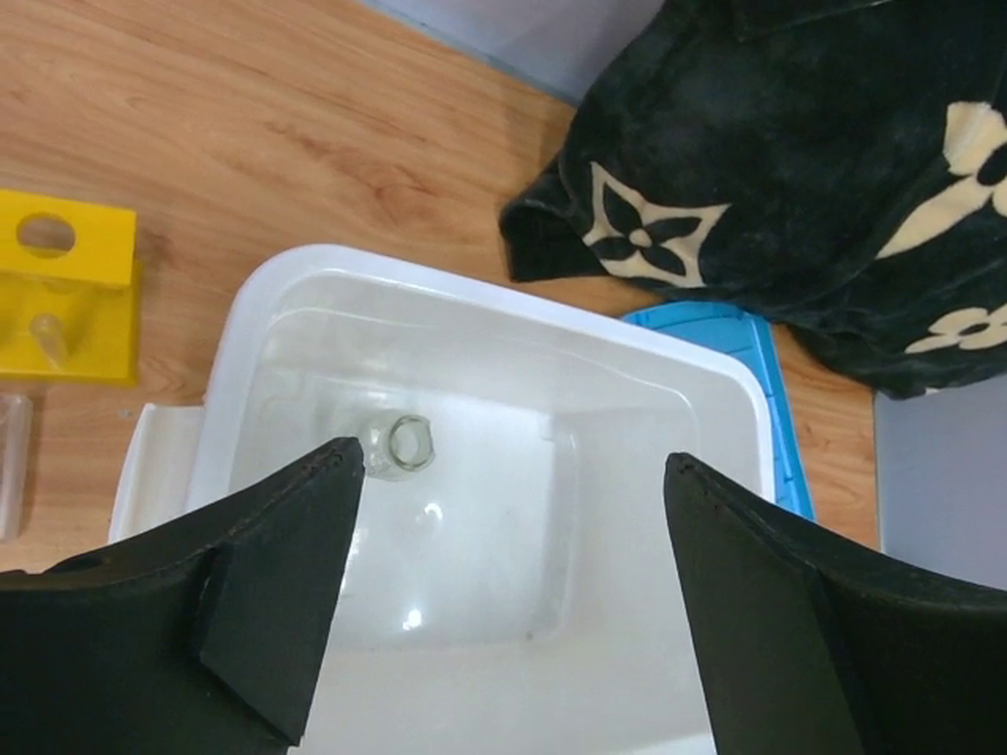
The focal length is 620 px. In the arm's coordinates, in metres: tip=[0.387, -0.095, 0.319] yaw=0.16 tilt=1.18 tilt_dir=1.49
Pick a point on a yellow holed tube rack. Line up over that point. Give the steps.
Yellow holed tube rack: pixel (96, 321)
Where the gripper would land: (276, 500)
Gap right in the picture: about -0.114 m
Gap up in the picture: about 0.094 m
Picture right, in the arm's axes = (cos(yaw), sin(yaw)) = (cos(0.16), sin(0.16)) = (0.987, 0.159)
Picture up, in the arm's axes = (-sin(yaw), cos(yaw)) = (-0.159, 0.987)
Move = gap right * picture right + gap up * picture up = -0.114 * (0.987, 0.159) + 0.094 * (-0.159, 0.987) = (-0.127, 0.075) m
Goal = tip + move = (0.387, -0.095) + (-0.127, 0.075) = (0.260, -0.020) m
Length of the move = sqrt((-0.127)^2 + 0.075^2) = 0.147 m
Lined up already (within 0.02 m)? 0.147 >= 0.02, so no
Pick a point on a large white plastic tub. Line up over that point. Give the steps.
Large white plastic tub: pixel (509, 622)
Where the gripper would land: (276, 500)
Gap right in the picture: about 0.184 m
Gap up in the picture: about -0.083 m
Picture right, in the arm's axes = (cos(yaw), sin(yaw)) = (cos(0.16), sin(0.16)) = (0.987, 0.159)
Picture up, in the arm's axes = (-sin(yaw), cos(yaw)) = (-0.159, 0.987)
Move = gap right * picture right + gap up * picture up = 0.184 * (0.987, 0.159) + (-0.083) * (-0.159, 0.987) = (0.195, -0.053) m
Goal = tip + move = (0.387, -0.095) + (0.195, -0.053) = (0.582, -0.148) m
Length of the move = sqrt(0.195^2 + (-0.053)^2) = 0.202 m
Lined up already (within 0.02 m)? 0.202 >= 0.02, so no
